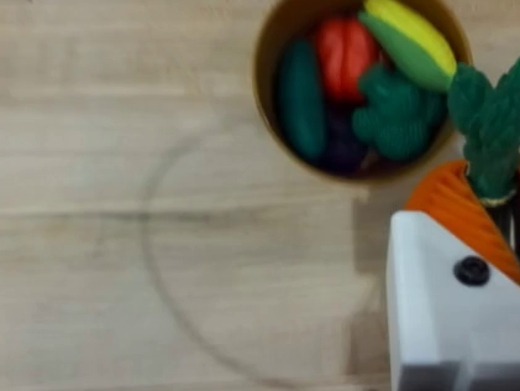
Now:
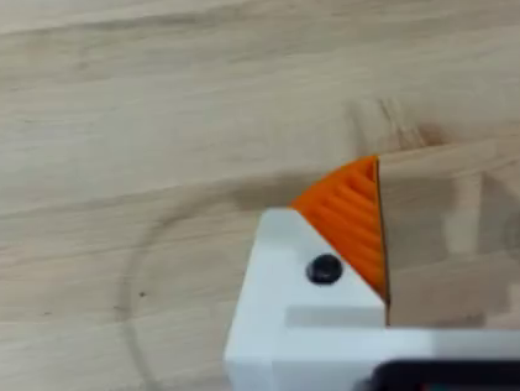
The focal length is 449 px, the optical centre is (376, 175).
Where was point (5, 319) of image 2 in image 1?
out of view
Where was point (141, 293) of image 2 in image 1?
out of view
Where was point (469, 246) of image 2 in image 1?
out of view
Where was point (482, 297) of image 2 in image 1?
out of view
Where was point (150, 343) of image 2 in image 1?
out of view
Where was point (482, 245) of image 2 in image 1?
out of view
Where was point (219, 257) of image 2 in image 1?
out of view
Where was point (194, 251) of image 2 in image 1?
out of view
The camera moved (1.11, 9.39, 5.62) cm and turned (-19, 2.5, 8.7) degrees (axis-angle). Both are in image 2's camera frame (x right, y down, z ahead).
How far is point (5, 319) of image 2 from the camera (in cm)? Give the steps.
Same point in image 1: out of view, so can't triangulate
Depth by eye ~ 33.5 cm
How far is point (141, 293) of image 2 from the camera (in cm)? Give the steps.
Same point in image 1: out of view, so can't triangulate
Depth by eye ~ 35.3 cm
